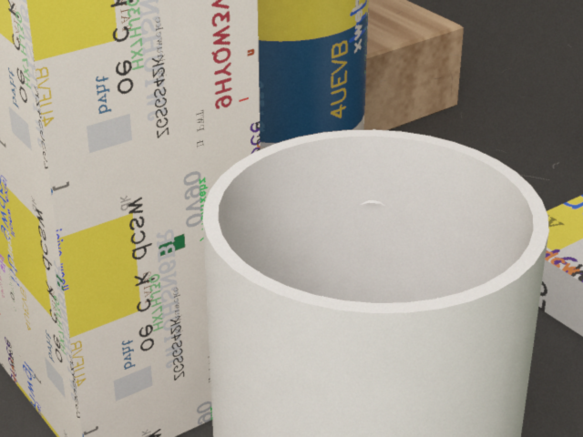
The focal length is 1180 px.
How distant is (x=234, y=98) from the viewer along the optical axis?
295 mm

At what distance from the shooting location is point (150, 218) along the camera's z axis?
296mm

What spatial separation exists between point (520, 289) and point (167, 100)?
0.105 metres

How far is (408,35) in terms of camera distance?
1.595 feet

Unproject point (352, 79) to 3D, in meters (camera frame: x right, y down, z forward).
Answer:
(0.021, -0.047, 0.401)

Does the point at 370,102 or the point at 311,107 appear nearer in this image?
the point at 311,107

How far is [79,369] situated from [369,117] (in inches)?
8.48

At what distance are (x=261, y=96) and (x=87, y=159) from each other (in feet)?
0.404

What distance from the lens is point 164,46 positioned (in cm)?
27.6

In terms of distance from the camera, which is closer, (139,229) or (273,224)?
(273,224)

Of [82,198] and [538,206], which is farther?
[82,198]

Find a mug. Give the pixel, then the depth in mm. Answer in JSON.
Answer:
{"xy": [372, 250], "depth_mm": 280}

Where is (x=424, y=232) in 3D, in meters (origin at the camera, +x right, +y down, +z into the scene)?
(0.031, 0.003, 0.274)

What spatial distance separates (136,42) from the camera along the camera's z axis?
0.889ft

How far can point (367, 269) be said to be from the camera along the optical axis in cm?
28.3

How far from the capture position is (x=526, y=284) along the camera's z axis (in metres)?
0.222

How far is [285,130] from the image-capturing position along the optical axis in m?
0.398
